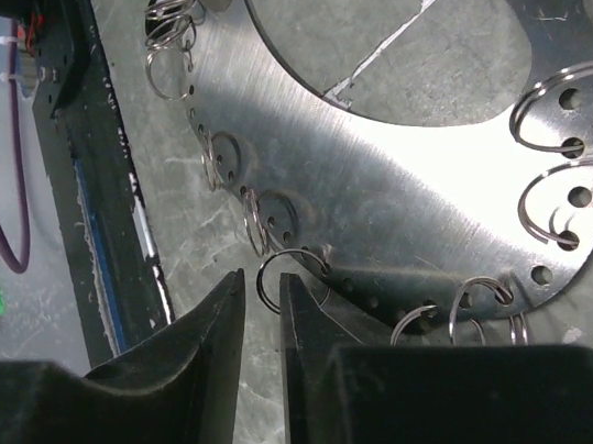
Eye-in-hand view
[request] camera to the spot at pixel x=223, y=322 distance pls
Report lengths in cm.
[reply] 10.2 cm
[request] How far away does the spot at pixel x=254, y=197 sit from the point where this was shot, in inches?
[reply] 6.9 in
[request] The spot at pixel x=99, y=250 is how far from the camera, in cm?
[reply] 28.5 cm
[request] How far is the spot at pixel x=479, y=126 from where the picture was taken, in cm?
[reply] 11.2 cm
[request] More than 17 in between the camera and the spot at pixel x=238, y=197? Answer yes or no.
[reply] no
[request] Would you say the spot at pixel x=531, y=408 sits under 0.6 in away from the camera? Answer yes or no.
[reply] no
